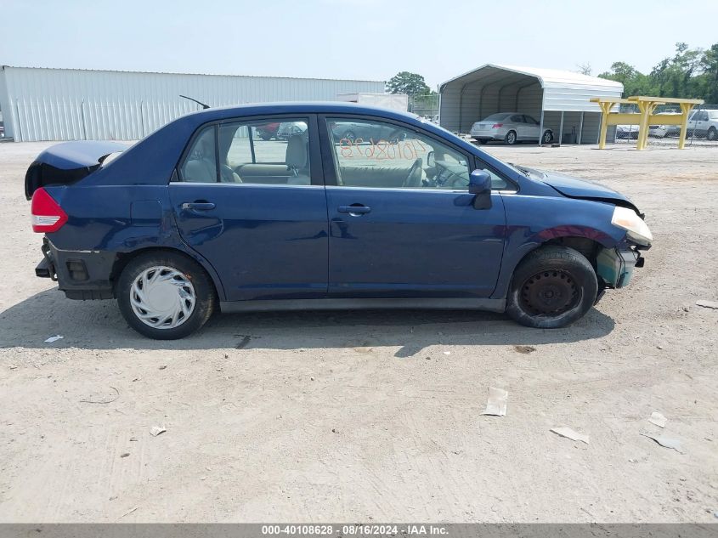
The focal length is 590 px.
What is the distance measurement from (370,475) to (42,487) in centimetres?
160

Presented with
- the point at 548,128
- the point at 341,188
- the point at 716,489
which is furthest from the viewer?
the point at 548,128

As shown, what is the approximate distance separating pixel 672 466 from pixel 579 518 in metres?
0.74

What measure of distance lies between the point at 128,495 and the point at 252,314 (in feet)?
8.24

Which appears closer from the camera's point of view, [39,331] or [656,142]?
[39,331]

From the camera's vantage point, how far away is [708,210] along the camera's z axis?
32.8 ft

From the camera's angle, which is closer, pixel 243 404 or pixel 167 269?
pixel 243 404

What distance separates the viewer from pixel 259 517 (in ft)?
8.75

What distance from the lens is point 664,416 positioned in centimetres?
353

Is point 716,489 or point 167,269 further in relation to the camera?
point 167,269

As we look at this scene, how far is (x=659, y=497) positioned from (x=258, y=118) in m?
3.57

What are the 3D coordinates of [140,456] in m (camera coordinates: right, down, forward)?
(-1.16, 1.00, 3.13)

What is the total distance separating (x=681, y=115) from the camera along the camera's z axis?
27359 millimetres

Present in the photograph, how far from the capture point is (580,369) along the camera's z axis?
4137mm

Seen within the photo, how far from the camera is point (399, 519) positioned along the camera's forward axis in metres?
2.64

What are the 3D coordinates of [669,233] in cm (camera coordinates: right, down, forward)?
(435, -50, 828)

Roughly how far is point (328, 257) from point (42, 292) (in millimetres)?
3168

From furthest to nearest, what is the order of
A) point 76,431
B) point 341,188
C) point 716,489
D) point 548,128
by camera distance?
point 548,128
point 341,188
point 76,431
point 716,489

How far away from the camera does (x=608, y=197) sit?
15.8 ft

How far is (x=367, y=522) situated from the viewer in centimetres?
263

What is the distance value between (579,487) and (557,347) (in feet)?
5.76

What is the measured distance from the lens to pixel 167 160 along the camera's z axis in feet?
14.4

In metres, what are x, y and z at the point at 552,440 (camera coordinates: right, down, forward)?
(1.07, 0.95, 3.26)
